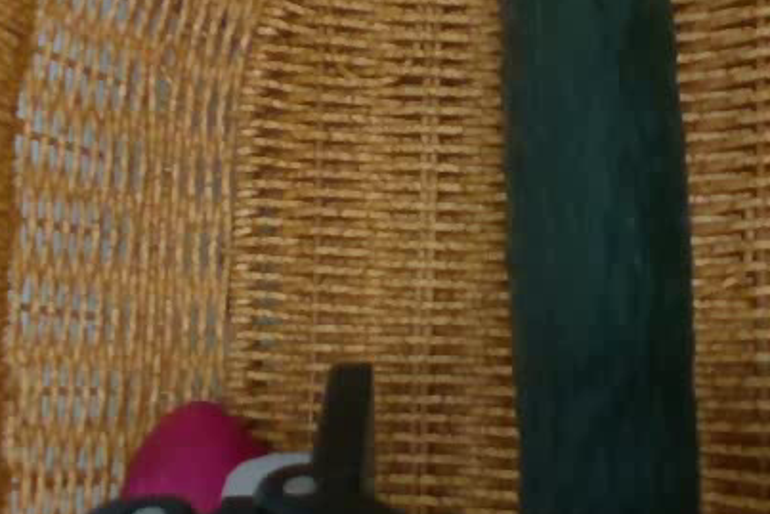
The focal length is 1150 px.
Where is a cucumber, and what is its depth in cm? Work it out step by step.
Pixel: (598, 245)
Edges: (508, 194), (686, 187)
Span in the image = sqrt((686 - 508)**2 + (194 - 187)**2) = 178 px
True span ~ 3.6 cm
Depth = focal length * true span / span in the image = 1150 * 3.6 / 178 = 23.3 cm
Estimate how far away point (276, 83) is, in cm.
33.1
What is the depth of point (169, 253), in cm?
32.5
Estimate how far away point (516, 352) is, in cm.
22.9
